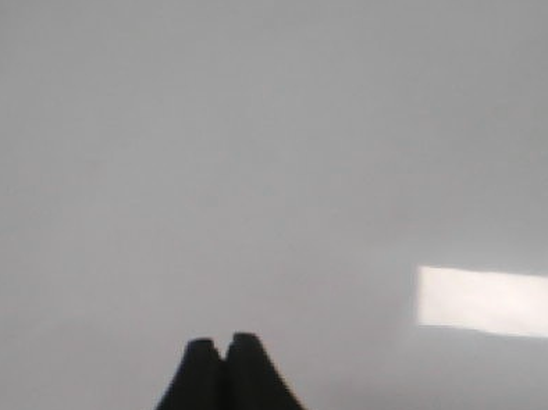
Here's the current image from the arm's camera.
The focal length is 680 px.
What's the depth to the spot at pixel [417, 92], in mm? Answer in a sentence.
The distance between the lens and the spot at pixel [417, 92] is 281 mm.
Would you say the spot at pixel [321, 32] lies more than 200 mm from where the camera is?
yes
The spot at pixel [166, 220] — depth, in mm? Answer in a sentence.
The range from the camera to the spot at pixel [166, 220] is 287 mm.
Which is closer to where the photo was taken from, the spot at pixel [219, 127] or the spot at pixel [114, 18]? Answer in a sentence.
Of the spot at pixel [219, 127] and the spot at pixel [114, 18], the camera is closer to the spot at pixel [219, 127].
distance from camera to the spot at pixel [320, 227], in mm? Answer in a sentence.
The z-distance from the camera to the spot at pixel [320, 227] is 262 mm.
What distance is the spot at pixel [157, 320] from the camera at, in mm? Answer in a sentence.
The camera's distance to the spot at pixel [157, 320] comes out to 262 mm.
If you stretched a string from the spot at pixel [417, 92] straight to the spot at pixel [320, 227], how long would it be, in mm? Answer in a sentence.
From the spot at pixel [417, 92] to the spot at pixel [320, 227] it is 70 mm.
